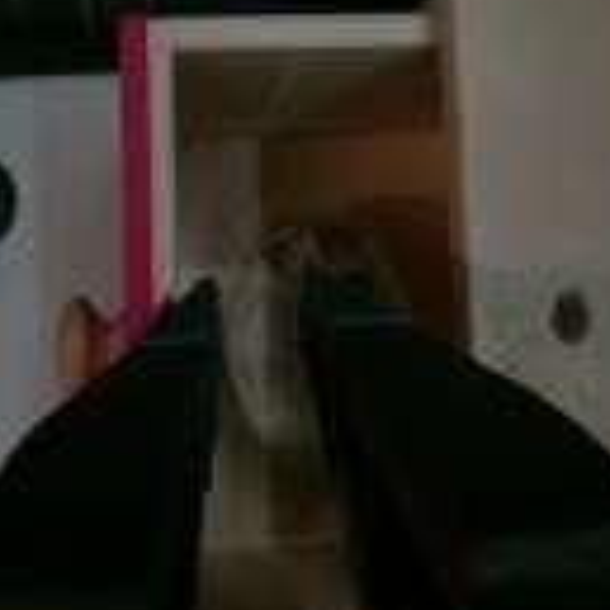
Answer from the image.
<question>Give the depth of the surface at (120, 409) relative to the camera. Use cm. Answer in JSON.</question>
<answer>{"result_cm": 9.3}</answer>
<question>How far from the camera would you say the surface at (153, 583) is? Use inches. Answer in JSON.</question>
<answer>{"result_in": 2.8}</answer>
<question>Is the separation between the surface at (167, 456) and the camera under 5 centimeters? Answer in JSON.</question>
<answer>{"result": false}</answer>
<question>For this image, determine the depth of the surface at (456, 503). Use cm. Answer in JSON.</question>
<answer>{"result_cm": 7.7}</answer>
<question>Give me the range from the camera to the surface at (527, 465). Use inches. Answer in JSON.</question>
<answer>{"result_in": 3.2}</answer>
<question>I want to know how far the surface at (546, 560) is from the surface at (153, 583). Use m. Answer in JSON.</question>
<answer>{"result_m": 0.038}</answer>
